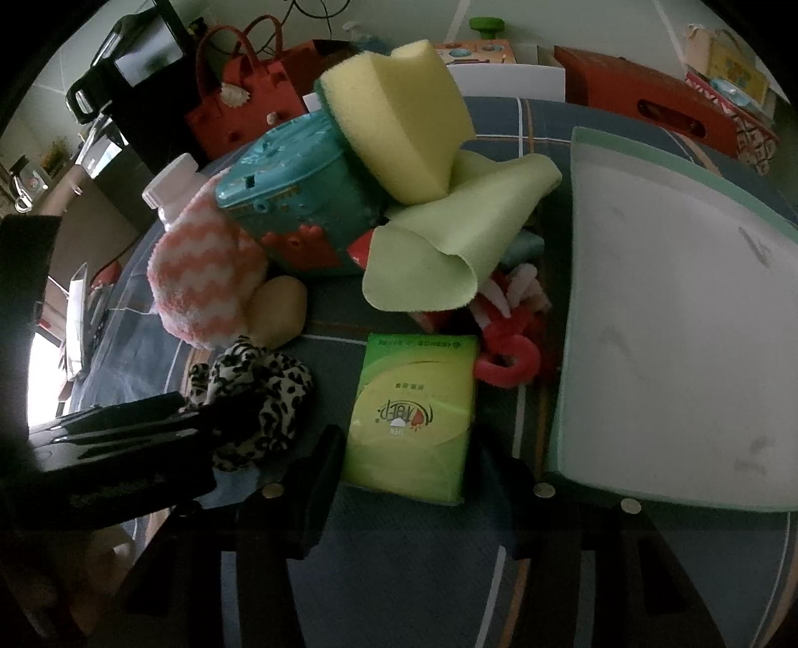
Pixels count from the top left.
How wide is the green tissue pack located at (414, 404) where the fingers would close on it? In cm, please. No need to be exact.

4 centimeters.

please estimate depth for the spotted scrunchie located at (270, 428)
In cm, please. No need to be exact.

12 centimeters.

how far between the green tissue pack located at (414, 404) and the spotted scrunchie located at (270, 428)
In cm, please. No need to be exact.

6 centimeters.

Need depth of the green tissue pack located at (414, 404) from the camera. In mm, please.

106 millimeters.

